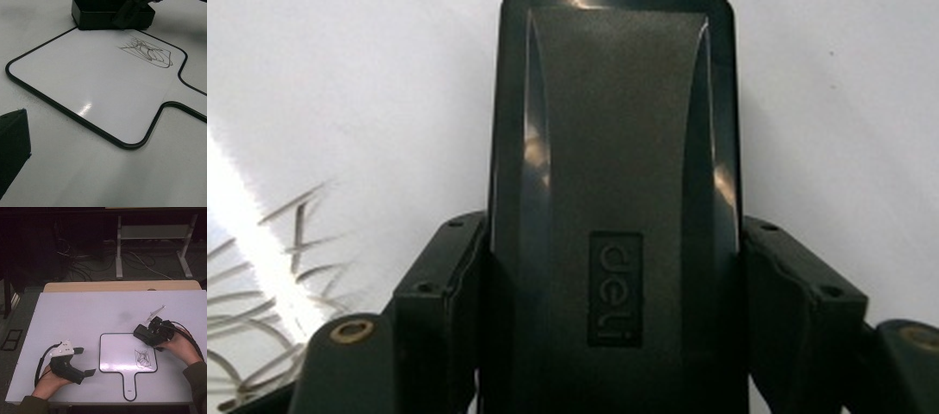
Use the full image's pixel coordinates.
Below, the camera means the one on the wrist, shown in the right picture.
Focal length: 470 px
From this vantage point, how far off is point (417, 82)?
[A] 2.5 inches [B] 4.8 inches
[B] 4.8 inches
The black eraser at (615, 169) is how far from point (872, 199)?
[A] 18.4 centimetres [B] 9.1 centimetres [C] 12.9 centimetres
[B] 9.1 centimetres
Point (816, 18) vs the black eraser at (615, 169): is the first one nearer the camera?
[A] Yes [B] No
[B] No
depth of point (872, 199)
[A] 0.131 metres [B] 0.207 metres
[A] 0.131 metres
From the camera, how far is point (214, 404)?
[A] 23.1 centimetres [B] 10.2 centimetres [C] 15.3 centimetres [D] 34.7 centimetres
[B] 10.2 centimetres
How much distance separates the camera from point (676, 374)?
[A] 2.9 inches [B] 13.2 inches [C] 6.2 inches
[A] 2.9 inches
